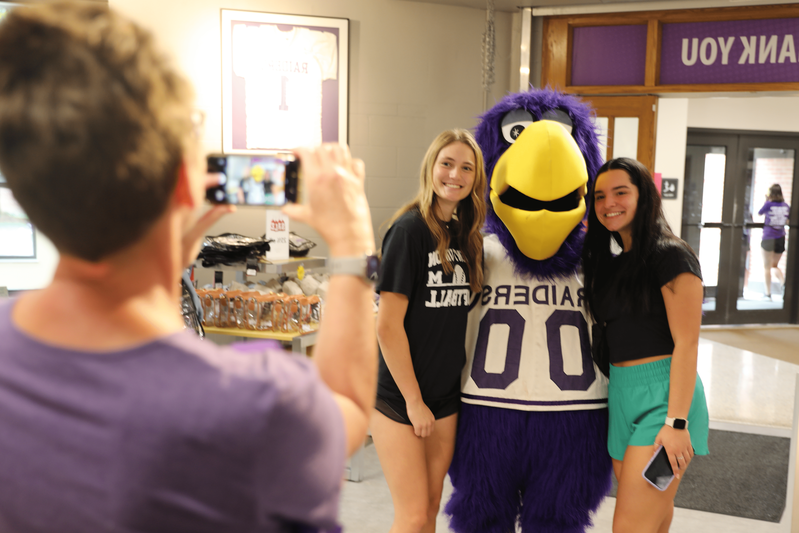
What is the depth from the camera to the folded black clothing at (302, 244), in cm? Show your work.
Edge pixels: (288, 244), (316, 244)
Actual size across the line of sight ≈ 15.5 cm
Size in the image = 316 − 288 = 28 px
Focal length ≈ 750 px
Depth = focal length × actual size ÷ size in the image = 750 × 15.5 ÷ 28 = 415.2 cm
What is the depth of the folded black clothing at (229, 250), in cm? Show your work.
Edge pixels: (198, 254), (269, 247)
Actual size across the line of sight ≈ 36.8 cm
Size in the image = √((269 − 198)² + (254 − 247)²) = 71 px
Depth = focal length × actual size ÷ size in the image = 750 × 36.8 ÷ 71 = 388.7 cm
